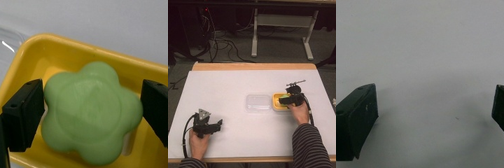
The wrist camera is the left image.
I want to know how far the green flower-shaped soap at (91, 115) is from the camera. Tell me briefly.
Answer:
About 0.088 metres from the camera.
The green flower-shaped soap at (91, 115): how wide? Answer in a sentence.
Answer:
I'd put it at 0.056 metres.
